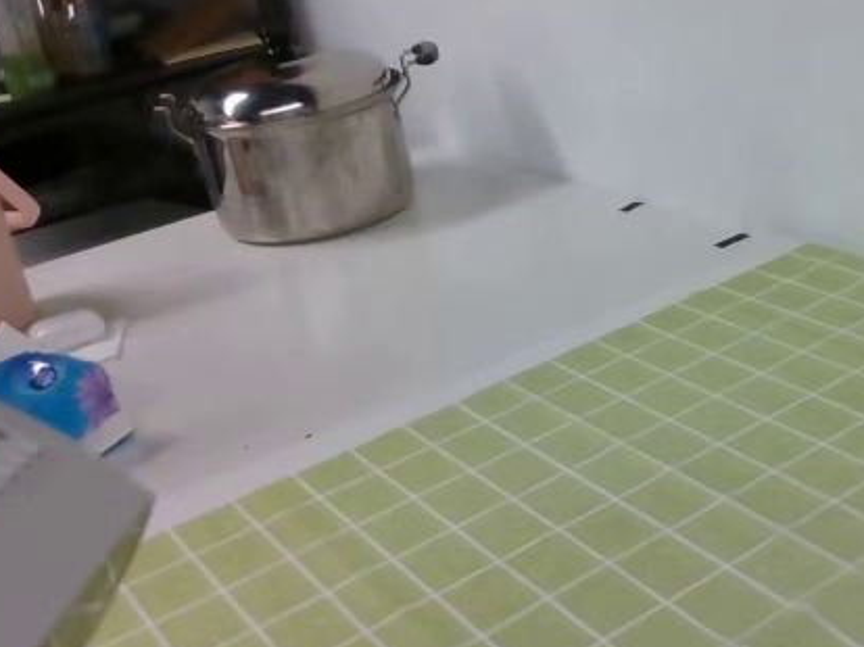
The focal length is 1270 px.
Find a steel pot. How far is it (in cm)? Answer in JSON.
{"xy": [297, 142], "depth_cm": 110.8}
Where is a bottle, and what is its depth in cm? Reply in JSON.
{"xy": [76, 21], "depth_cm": 159.8}
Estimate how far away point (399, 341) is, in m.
0.928
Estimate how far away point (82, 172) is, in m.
1.706
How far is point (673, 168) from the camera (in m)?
1.102
